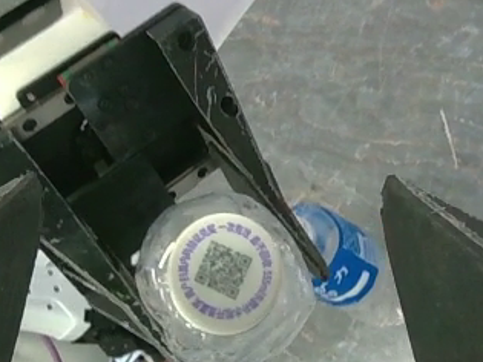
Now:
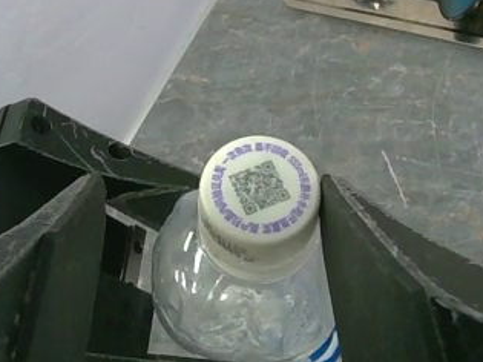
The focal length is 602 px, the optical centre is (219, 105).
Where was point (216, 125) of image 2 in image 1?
[282, 67]
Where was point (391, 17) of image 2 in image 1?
out of view
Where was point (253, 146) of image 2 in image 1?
moved
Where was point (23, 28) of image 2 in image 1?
out of view
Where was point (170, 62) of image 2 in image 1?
[245, 1]
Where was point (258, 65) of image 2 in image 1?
[330, 12]
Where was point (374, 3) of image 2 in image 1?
out of view
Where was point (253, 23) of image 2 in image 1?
out of view
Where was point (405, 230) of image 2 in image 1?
on the gripper
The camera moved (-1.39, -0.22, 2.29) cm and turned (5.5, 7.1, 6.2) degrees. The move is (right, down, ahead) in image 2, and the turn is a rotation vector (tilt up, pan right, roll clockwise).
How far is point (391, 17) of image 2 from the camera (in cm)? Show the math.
In image 1: out of view, so can't triangulate
Estimated depth ≈ 68.6 cm
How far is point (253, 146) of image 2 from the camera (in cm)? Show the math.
In image 1: it moved, so can't triangulate
Estimated depth ≈ 15.4 cm
